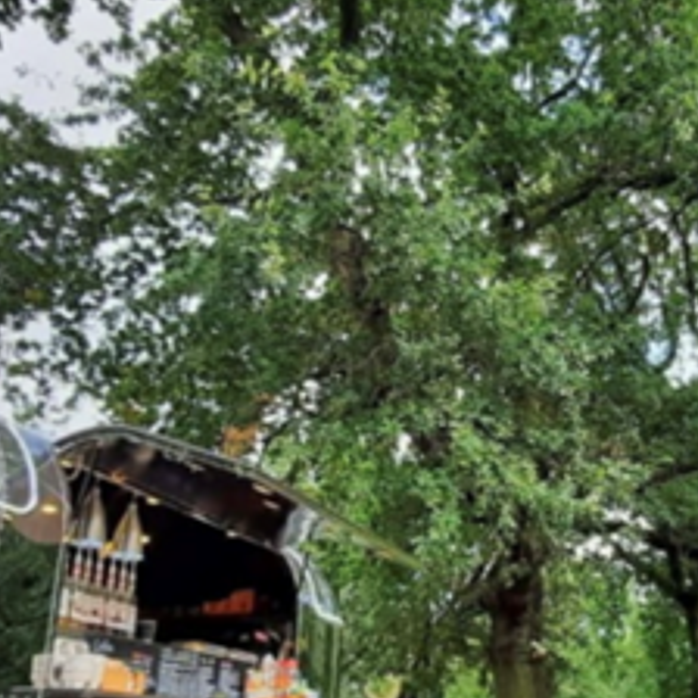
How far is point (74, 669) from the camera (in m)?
5.617
